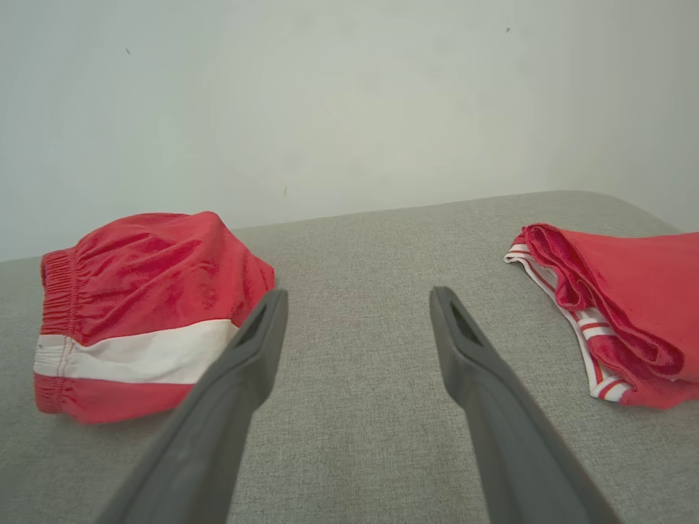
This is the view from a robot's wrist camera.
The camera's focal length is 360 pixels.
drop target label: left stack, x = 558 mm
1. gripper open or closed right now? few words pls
Open, jaws apart
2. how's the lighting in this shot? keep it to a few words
Soft, even, slightly dim
3. What's the z-distance of the garment at (137, 305) from the camera in cm?
22.6
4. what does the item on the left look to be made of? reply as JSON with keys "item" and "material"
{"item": "red item with white stripe", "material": "fabric"}
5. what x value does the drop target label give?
The drop target label gives x as 558 mm.
